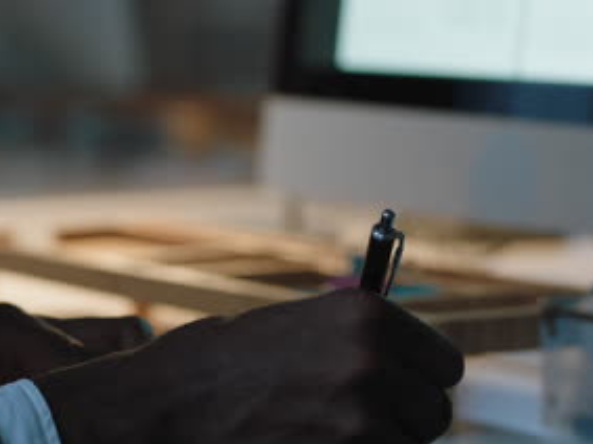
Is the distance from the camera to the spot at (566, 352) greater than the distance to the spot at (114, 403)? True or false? True
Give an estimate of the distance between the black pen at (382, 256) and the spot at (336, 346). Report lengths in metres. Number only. 0.054
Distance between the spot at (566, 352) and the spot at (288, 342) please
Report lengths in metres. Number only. 0.310
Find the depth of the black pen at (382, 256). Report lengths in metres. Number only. 0.840
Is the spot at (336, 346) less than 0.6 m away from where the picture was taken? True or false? False
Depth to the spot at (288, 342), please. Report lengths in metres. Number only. 0.811
